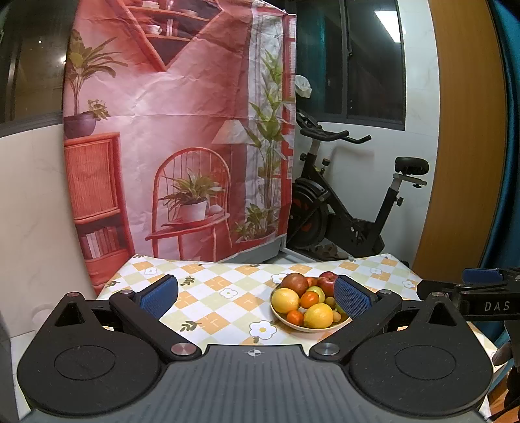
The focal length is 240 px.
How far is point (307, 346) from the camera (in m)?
0.42
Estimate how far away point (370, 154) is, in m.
1.48
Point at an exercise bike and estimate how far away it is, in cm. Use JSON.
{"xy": [311, 221], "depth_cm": 160.6}
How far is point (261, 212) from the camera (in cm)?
142.7
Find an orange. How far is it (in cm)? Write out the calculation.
Position in the image: (309, 298)
Endpoints: (300, 304), (318, 294)
Apparent size = √((318 − 300)² + (304 − 294)²) = 21 px
Actual size ≈ 4.3 cm
Depth = focal length × actual size / apparent size = 240 × 4.3 / 21 = 49.1 cm
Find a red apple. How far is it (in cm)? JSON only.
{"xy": [327, 278], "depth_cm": 54.7}
